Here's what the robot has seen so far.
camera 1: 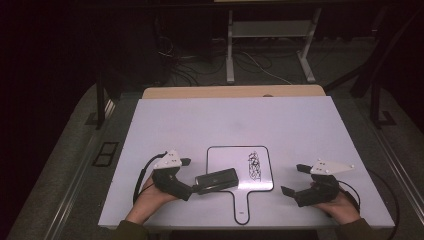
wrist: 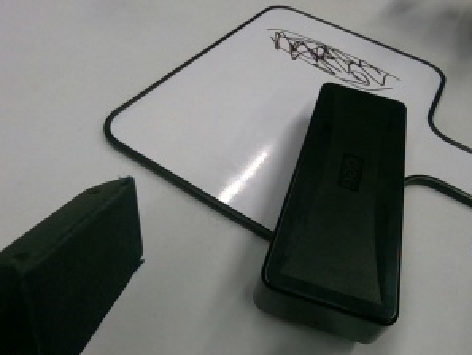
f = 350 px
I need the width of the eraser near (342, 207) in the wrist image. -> 0.047 m
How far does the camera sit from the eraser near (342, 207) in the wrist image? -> 0.139 m
